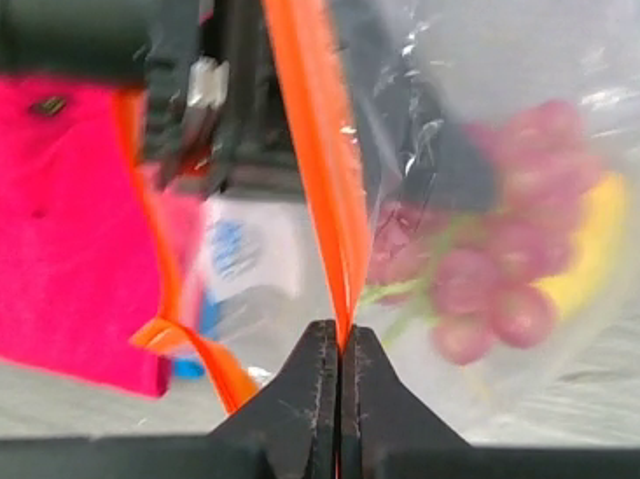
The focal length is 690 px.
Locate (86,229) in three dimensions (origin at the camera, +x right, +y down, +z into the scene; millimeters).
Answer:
(-138, -5, 412)

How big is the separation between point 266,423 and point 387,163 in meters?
0.298

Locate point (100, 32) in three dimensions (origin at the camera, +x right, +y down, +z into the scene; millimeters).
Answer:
(-54, -51, 172)

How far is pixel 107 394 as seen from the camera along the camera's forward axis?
44.4cm

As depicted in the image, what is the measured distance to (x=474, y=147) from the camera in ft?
1.217

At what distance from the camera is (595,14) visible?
0.370 metres

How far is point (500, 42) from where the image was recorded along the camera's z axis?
0.380 metres

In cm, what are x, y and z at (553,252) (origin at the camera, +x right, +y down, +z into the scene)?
(12.4, 0.7, 35.6)

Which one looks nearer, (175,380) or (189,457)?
(189,457)

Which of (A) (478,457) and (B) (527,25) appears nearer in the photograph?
(A) (478,457)

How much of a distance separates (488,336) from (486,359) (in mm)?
13

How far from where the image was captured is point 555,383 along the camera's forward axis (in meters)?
0.363

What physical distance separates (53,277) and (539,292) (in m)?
0.280

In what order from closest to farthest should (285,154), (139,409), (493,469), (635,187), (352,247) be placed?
(493,469)
(352,247)
(285,154)
(635,187)
(139,409)

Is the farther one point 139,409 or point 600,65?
point 139,409

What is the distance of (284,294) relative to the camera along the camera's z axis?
0.399 m

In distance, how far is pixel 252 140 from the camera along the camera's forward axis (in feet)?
0.610

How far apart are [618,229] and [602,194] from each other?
0.020m

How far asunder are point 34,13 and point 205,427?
0.304 m

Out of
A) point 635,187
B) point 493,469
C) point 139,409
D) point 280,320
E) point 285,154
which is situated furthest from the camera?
point 139,409

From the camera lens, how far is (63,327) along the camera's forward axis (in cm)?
40.8

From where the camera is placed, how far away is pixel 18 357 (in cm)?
42.3

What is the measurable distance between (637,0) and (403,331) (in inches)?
8.69
